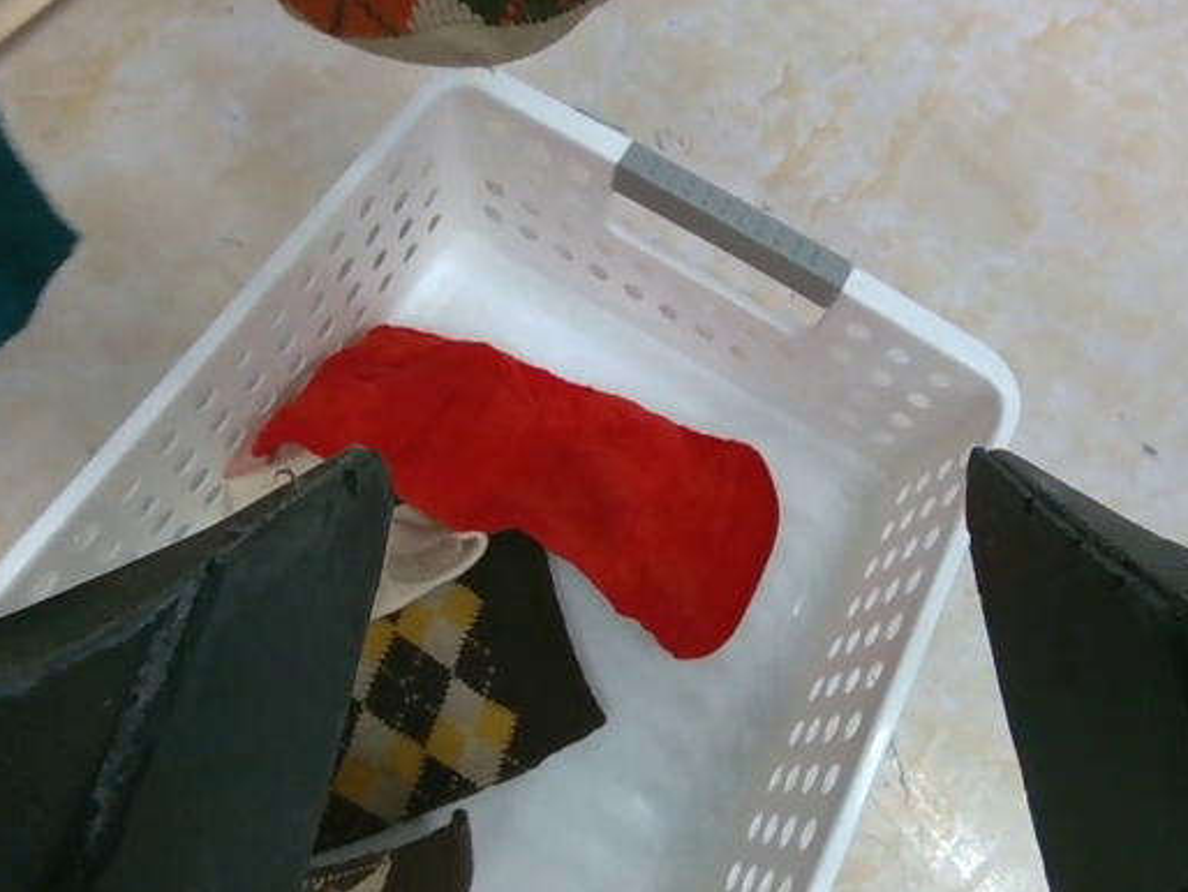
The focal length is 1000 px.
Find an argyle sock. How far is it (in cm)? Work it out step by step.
Location: (442, 680)
Edges: (395, 612), (470, 794)
Apparent size = √((470 - 395)² + (794 - 612)²) = 197 px
True size ≈ 5.9 cm
Depth = focal length · true size / apparent size = 1000 · 5.9 / 197 = 29.9 cm
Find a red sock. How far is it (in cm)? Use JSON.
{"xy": [560, 474], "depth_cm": 32.6}
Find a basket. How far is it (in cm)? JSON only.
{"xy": [373, 234], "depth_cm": 31.8}
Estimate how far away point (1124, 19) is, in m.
0.503
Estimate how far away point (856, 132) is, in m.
0.442
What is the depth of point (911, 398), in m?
0.329
